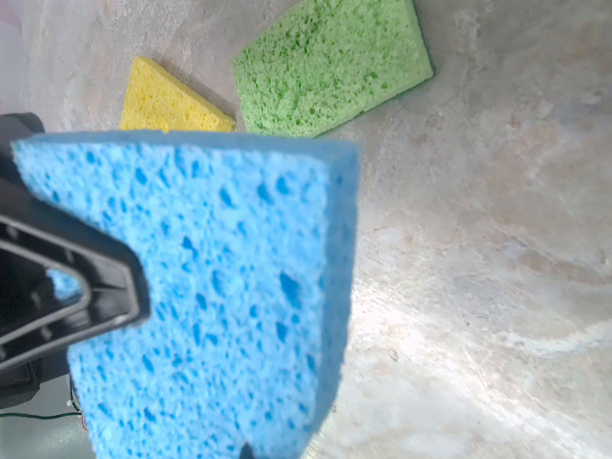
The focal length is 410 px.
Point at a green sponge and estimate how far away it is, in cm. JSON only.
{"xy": [341, 56], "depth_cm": 22.0}
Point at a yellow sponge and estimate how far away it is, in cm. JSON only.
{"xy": [162, 106], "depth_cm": 33.0}
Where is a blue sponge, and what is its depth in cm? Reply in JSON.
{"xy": [232, 212], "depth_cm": 7.3}
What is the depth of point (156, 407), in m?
0.10
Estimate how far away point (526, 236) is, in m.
0.19
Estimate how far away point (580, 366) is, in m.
0.18
